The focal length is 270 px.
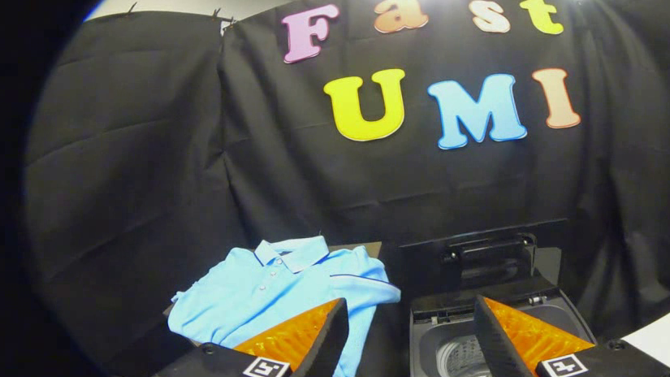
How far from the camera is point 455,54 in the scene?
2.821 feet

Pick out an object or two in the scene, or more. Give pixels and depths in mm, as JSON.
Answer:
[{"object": "folded light-blue polo shirt", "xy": [278, 292], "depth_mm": 393}, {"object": "small washing machine", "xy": [457, 374], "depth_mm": 402}]

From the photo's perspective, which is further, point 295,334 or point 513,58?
point 513,58

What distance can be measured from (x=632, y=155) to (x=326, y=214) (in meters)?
1.312

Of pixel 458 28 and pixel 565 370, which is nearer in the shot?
pixel 565 370

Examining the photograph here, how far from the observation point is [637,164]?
1.624ft

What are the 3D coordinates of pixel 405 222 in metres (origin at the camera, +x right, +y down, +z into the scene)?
(0.282, 0.157, 1.039)

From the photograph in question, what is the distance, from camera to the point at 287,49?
1046 mm

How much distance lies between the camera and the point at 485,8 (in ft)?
2.514

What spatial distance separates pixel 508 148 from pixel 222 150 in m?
1.198

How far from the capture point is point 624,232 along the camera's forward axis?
55.8 cm

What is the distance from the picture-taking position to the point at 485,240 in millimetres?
450

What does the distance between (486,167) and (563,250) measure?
56.7cm

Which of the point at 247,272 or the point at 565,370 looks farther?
the point at 247,272

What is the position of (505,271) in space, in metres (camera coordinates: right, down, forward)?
(0.351, 0.208, 0.454)

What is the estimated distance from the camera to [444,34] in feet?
2.808

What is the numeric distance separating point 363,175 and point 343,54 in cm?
60.0

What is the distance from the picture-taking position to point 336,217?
1.102 m
